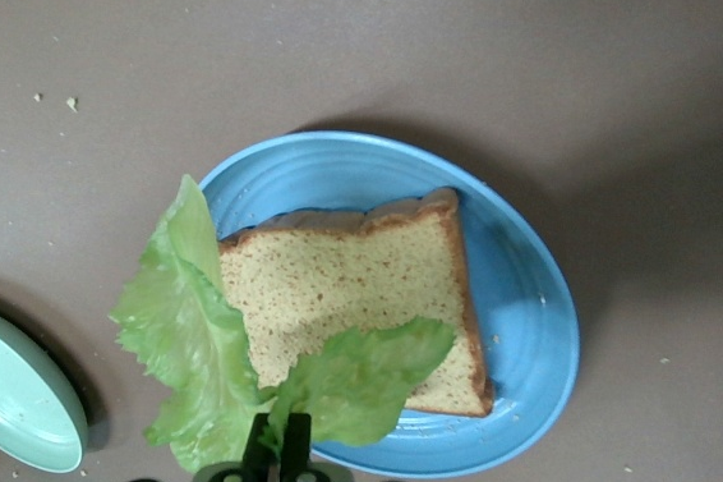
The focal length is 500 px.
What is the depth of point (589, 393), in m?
0.233
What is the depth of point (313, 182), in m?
0.216
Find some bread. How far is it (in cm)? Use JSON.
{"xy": [309, 275], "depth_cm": 22.5}
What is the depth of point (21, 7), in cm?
24.8
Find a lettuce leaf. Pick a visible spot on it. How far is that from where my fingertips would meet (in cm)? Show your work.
Where the fingertips would meet: pixel (284, 444), depth ≈ 16.4 cm
Lettuce leaf: pixel (182, 329), depth ≈ 15.6 cm
Forward = object depth - fingertip depth = 15.6 - 16.4 = -0.8 cm
Right of the fingertips ≈ -3.2 cm
Down from the fingertips ≈ -3.9 cm
Straight-line distance = √(forward² + right² + down²) = √((-0.8)² + (-3.2)² + (-3.9)²) = 5.1 cm
